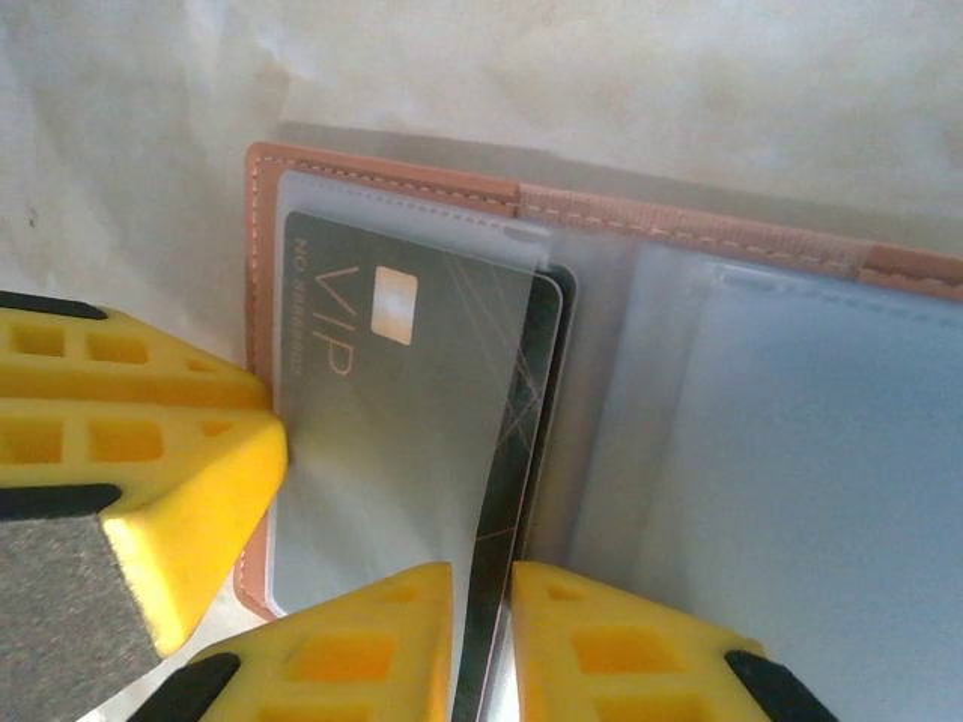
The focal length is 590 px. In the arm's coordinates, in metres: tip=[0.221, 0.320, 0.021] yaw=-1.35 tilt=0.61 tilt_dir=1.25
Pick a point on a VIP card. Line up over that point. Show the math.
VIP card: at (390, 421)
Spot straight below the gripper: (486, 589)
Error right in the image: about -0.018 m
Error up in the image: about 0.026 m
Image right, in the arm's axes = (cos(yaw), sin(yaw)) = (cos(-1.35), sin(-1.35)) = (0.219, -0.976)
Image up, in the arm's axes = (-sin(yaw), cos(yaw)) = (0.976, 0.219)
Move = error right * image right + error up * image up = -0.018 * (0.219, -0.976) + 0.026 * (0.976, 0.219) = (0.021, 0.023) m
New position = tip + move = (0.221, 0.320) + (0.021, 0.023) = (0.242, 0.343) m
Distance to move = sqrt(0.021^2 + 0.023^2) = 0.031 m
Lined up to begin with (within 0.02 m)? 0.031 >= 0.02, so no
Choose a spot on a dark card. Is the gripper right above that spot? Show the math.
Dark card: at (527, 436)
Spot straight below the gripper: (486, 589)
Error right in the image: about 0.007 m
Error up in the image: about 0.026 m
Image right, in the arm's axes = (cos(yaw), sin(yaw)) = (cos(-1.35), sin(-1.35)) = (0.219, -0.976)
Image up, in the arm's axes = (-sin(yaw), cos(yaw)) = (0.976, 0.219)
Move = error right * image right + error up * image up = 0.007 * (0.219, -0.976) + 0.026 * (0.976, 0.219) = (0.027, -0.001) m
New position = tip + move = (0.221, 0.320) + (0.027, -0.001) = (0.248, 0.319) m
Distance to move = sqrt(0.027^2 + (-0.001)^2) = 0.027 m
Lined up (within 0.02 m)? 0.027 >= 0.02, so no
